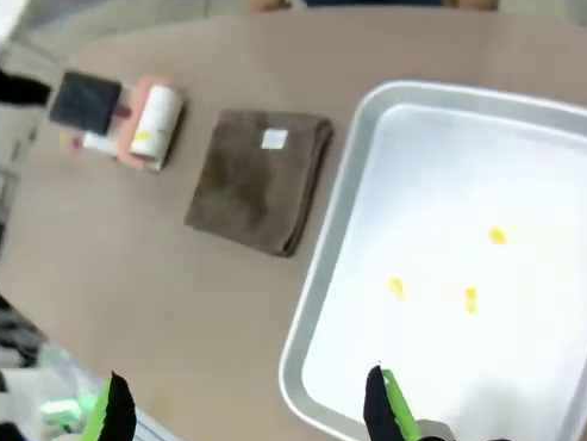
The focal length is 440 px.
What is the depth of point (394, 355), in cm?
38.8
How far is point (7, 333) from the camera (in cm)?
225.4
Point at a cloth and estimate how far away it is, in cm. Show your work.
Pixel: (258, 179)
Edge pixels: (238, 243), (281, 112)
Size in pixels = √((281 - 238)² + (243 - 112)²) = 138 px
Actual size ≈ 16.7 cm
Depth = focal length · actual size / size in pixels = 440 · 16.7 / 138 = 53.2 cm
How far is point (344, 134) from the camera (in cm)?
46.1
